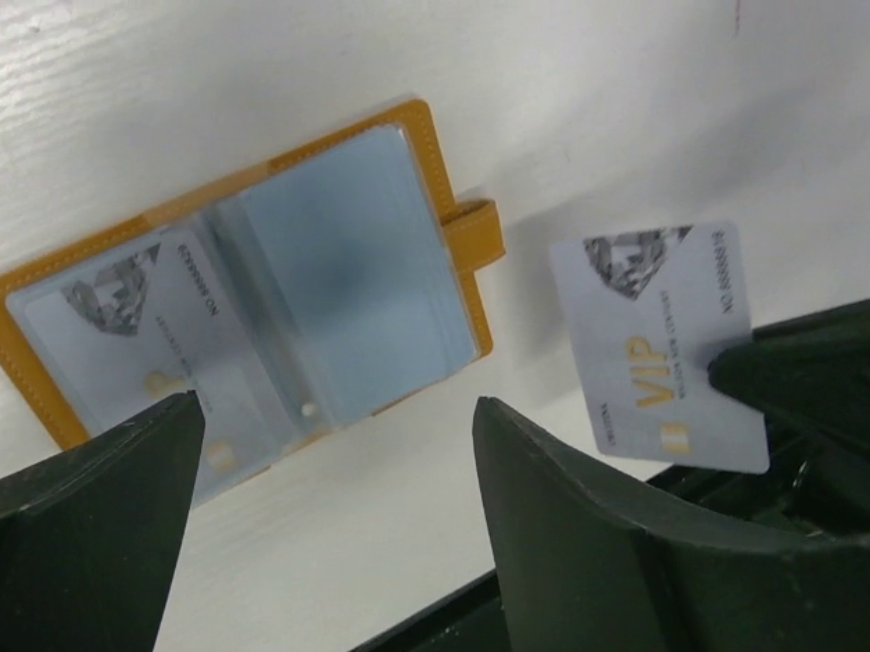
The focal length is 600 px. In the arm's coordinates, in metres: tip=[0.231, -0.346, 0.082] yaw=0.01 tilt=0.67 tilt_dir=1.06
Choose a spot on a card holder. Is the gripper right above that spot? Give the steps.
Card holder: pixel (278, 294)
Spot straight below the gripper: (280, 335)
Offset right in the image ≈ -0.001 m
Offset up in the image ≈ 0.014 m
Image right, in the arm's axes = (cos(yaw), sin(yaw)) = (cos(0.01), sin(0.01)) = (1.000, 0.010)
Image up, in the arm's axes = (-sin(yaw), cos(yaw)) = (-0.010, 1.000)
Move = offset right × image right + offset up × image up = -0.001 × (1.000, 0.010) + 0.014 × (-0.010, 1.000) = (-0.001, 0.014) m
Target = tip + move = (0.231, -0.346) + (-0.001, 0.014) = (0.230, -0.332) m
Distance to move = √((-0.001)² + 0.014²) = 0.014 m
Lined up (within 0.02 m)? 0.014 < 0.02, so yes
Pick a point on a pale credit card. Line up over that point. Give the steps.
Pale credit card: pixel (650, 283)
Spot straight below the gripper: (280, 335)
Offset right in the image ≈ 0.098 m
Offset up in the image ≈ 0.023 m
Image right, in the arm's axes = (cos(yaw), sin(yaw)) = (cos(0.01), sin(0.01)) = (1.000, 0.010)
Image up, in the arm's axes = (-sin(yaw), cos(yaw)) = (-0.010, 1.000)
Move = offset right × image right + offset up × image up = 0.098 × (1.000, 0.010) + 0.023 × (-0.010, 1.000) = (0.098, 0.024) m
Target = tip + move = (0.231, -0.346) + (0.098, 0.024) = (0.329, -0.322) m
Distance to move = √(0.098² + 0.024²) = 0.101 m
Lined up before the move (within 0.02 m)? 0.101 ≥ 0.02, so no
